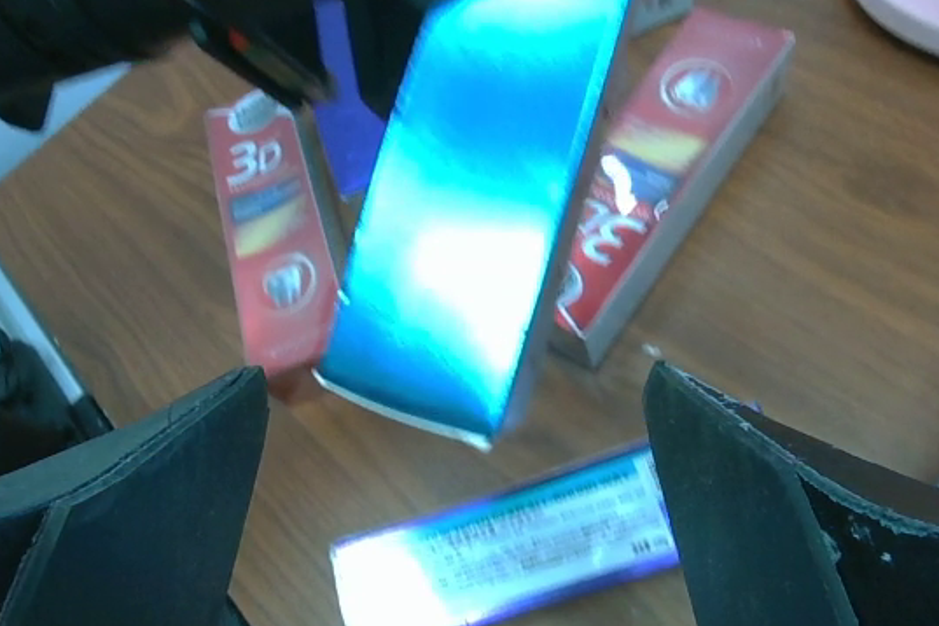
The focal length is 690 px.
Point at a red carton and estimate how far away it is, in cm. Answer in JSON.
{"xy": [280, 222], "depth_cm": 37.8}
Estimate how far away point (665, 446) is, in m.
0.137
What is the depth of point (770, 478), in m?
0.091
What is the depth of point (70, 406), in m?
0.402
